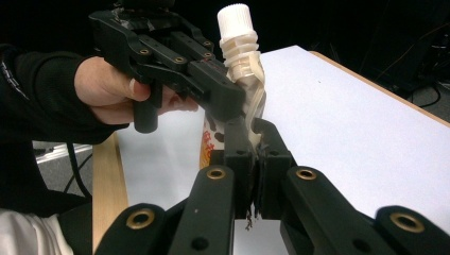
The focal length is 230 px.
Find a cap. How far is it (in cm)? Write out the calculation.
Pixel: (235, 18)
Opposite edges: (219, 25), (251, 18)
Apparent size = sqrt((251 - 219)^2 + (25 - 18)^2) = 33 px
Real size: about 1.7 cm
Distance from the camera = focal length * real size / apparent size = 230 * 1.7 / 33 = 11.8 cm
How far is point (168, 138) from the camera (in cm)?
38.6
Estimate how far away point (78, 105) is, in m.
0.224
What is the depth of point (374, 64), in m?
1.381
